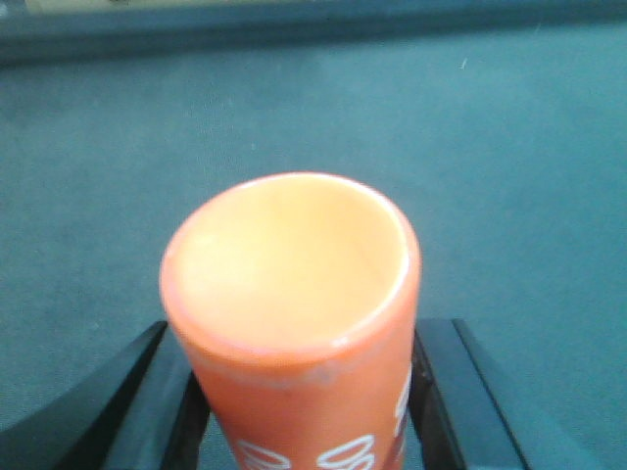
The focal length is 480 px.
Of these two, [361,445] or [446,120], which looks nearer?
[361,445]

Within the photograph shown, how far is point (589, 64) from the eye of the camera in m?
0.811

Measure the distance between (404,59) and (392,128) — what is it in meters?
0.206

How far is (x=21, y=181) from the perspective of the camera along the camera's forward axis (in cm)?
59.8

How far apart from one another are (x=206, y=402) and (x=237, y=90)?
0.693 meters

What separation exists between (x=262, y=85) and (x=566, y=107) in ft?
1.497

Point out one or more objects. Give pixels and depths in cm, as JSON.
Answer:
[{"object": "orange cylinder", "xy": [295, 284], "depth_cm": 8.0}]

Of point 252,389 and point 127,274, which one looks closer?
point 252,389

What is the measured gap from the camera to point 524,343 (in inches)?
17.29

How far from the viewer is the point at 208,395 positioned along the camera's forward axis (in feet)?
0.281

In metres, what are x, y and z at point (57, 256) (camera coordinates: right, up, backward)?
(-0.260, -0.044, -0.511)

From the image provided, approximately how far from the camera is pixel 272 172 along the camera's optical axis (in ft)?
2.000

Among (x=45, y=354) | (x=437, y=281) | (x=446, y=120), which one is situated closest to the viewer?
(x=45, y=354)

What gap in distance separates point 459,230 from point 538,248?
81 mm

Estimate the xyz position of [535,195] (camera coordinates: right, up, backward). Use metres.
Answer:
(0.275, 0.023, -0.582)

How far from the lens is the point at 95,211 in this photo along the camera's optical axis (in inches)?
21.98

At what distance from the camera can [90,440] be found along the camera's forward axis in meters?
0.071

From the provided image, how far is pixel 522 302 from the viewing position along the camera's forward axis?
471 mm
